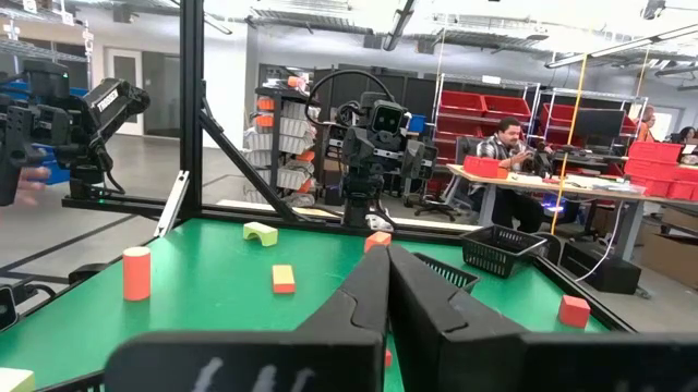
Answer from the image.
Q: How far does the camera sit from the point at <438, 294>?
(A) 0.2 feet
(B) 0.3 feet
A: A
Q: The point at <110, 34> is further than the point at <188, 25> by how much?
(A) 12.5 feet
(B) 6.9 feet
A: A
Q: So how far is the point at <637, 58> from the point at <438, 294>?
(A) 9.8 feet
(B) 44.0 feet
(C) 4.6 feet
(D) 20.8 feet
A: D
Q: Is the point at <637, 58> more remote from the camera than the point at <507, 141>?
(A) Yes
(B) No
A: A
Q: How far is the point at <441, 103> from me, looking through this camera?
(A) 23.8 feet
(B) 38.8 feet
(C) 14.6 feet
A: C
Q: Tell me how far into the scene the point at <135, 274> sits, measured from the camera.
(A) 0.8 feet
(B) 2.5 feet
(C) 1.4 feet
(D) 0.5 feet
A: C
